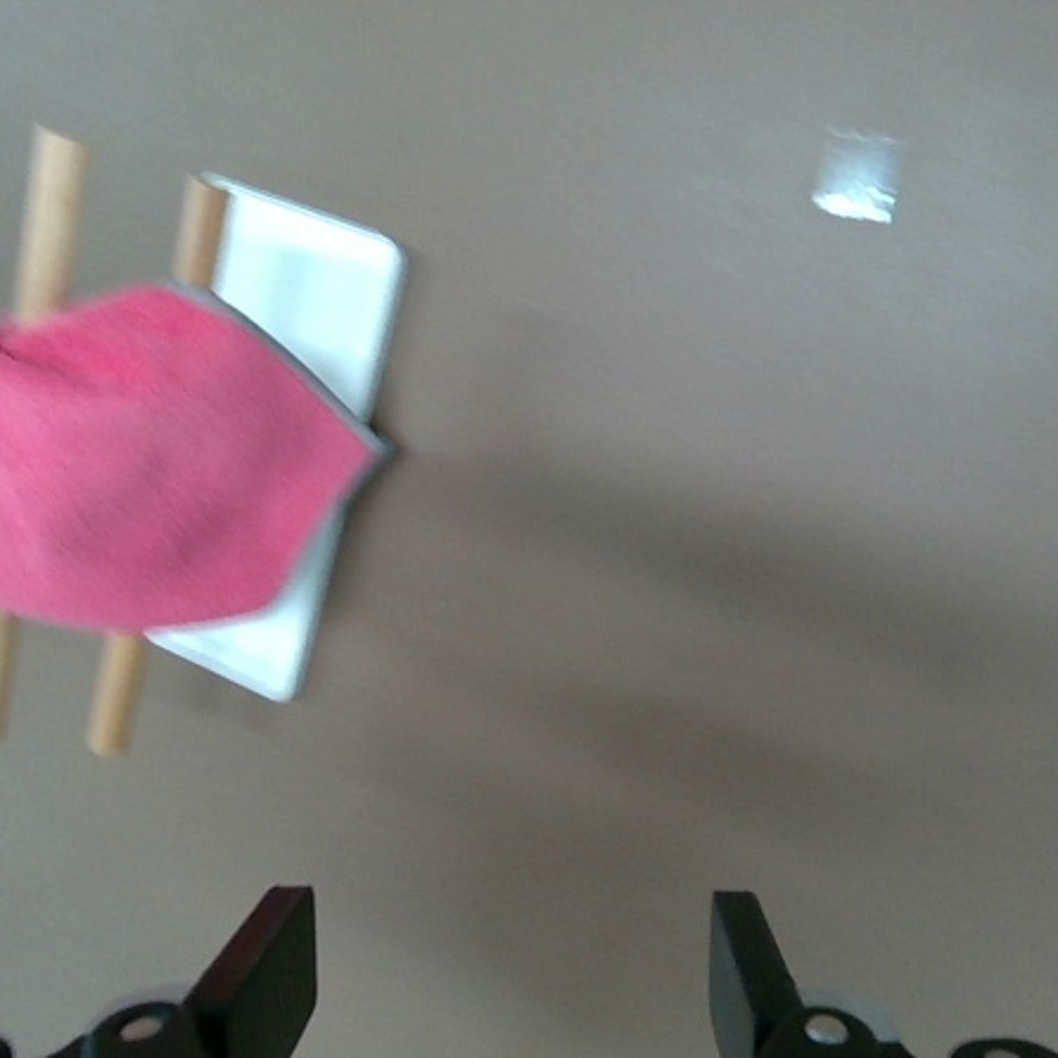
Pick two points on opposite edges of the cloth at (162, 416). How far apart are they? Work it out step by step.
Actual span ≈ 13.1 cm
Edge pixels: (155, 284), (174, 623)
Apparent span = √((174 - 155)² + (623 - 284)²) = 340 px
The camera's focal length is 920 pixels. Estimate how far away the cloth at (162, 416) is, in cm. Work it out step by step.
Depth = focal length × actual span / apparent span = 920 × 13.1 / 340 = 35.4 cm
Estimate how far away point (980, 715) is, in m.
0.39
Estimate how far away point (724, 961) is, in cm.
13.8
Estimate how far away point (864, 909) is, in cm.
41.8
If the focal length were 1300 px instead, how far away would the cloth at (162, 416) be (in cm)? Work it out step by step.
Depth = focal length × actual span / apparent span = 1300 × 13.1 / 340 = 50.1 cm
